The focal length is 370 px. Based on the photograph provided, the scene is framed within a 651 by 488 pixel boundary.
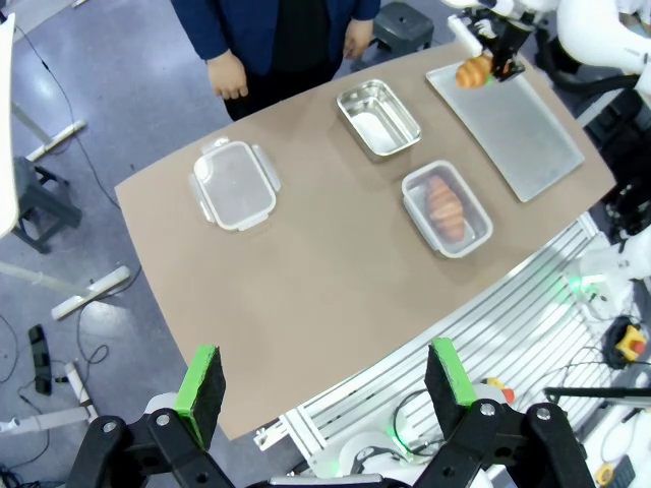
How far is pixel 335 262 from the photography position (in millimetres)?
721

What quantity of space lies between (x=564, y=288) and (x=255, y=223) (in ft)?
2.748

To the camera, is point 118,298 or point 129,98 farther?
point 129,98

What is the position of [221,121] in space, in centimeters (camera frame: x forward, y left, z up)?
(180.5, 54.3, 67.1)

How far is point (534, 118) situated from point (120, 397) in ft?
6.362

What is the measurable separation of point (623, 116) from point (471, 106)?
1773mm

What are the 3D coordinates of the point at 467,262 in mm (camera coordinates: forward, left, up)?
(737, -299, -28)

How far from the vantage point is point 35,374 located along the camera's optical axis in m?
1.420

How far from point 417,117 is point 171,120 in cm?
148.1

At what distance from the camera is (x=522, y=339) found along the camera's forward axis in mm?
839

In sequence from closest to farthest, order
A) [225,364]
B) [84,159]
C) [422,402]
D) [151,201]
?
[225,364] < [151,201] < [422,402] < [84,159]

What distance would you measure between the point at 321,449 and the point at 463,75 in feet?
2.730

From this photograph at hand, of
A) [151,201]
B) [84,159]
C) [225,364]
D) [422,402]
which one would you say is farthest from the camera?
[84,159]

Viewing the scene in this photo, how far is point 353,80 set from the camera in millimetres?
843

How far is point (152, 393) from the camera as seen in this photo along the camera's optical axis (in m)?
1.458

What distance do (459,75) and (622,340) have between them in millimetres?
891

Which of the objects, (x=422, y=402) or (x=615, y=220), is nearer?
(x=422, y=402)

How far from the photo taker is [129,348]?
1505 millimetres

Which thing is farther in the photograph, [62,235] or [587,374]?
[62,235]

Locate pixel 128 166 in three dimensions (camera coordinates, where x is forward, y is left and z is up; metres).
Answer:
(1.724, 1.034, 0.439)

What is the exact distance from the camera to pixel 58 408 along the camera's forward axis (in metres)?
1.388

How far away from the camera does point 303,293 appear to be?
70.1 cm

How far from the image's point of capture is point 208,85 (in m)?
1.860
